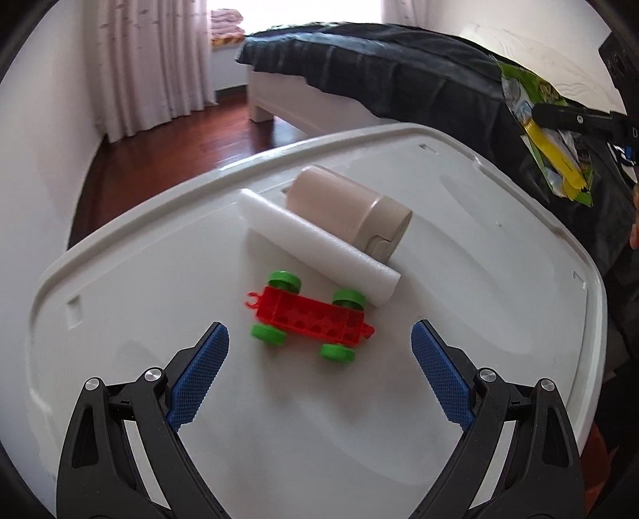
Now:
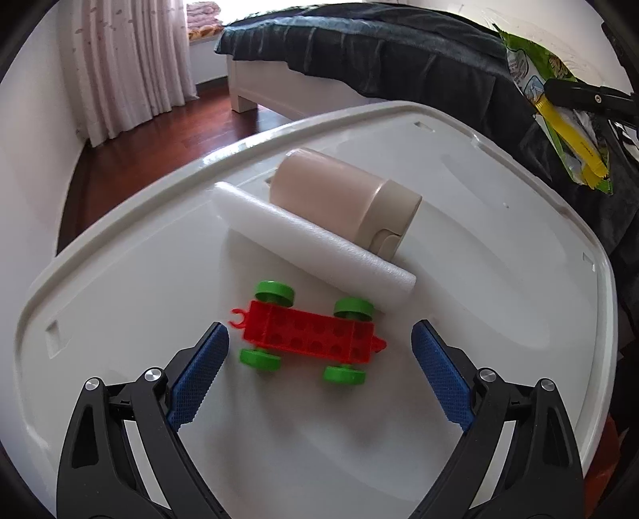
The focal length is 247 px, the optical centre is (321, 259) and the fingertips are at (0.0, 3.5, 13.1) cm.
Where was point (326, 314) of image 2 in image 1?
[326, 302]
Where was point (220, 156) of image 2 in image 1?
[241, 166]
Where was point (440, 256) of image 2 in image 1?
[429, 263]
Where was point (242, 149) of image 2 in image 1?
[261, 161]
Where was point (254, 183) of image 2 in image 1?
[272, 192]
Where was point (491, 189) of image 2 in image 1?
[486, 209]
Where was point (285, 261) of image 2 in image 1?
[294, 257]
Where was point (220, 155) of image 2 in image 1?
[241, 165]
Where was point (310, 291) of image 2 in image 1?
[314, 282]
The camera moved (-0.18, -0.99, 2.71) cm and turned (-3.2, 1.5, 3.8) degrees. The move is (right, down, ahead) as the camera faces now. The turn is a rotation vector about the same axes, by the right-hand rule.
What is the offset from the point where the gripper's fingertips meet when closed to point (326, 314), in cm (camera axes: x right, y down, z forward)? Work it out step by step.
In image 1: (326, 302)
Lens distortion: small
Without the rotation = (326, 302) rotated by (3.2, -1.5, -3.8) degrees = (322, 288)
Disparity in y = 288 - 314 = -26 px
Pixels from centre = 288 - 259 = 29 px
Depth = (focal length × move down - pixels from centre × move ahead) / disparity = (247 × (-0.99) - 29 × 2.71) / (-26) = (-244.53 - 78.59) / (-26) = -323.12 / (-26) = 12.4 cm
Right of the camera = (x - centre x) × depth / focal length = (326 - 321) × 12.4 / 247 = 0.3 cm
Down from the camera = (y - centre y) × depth / focal length = (314 - 259) × 12.4 / 247 = 2.8 cm
From the fingertips = (right, down, depth) - fingertips = (0.3, 2.8, 12.4) - (0.0, 3.5, 13.1) = (0.3, -0.7, -0.7) cm
Between the fingers? yes
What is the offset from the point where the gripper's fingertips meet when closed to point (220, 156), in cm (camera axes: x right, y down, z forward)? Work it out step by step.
In image 1: (241, 166)
Lens distortion: too large to triangulate
Estimated depth ≈ 19.3 cm
Right of the camera ≈ -9.0 cm
Down from the camera ≈ -9.2 cm
From the fingertips = (right, down, depth) - fingertips = (-9.0, -9.2, 19.3) - (0.0, 3.5, 13.1) = (-9.0, -12.7, 6.2) cm
Between the fingers? no
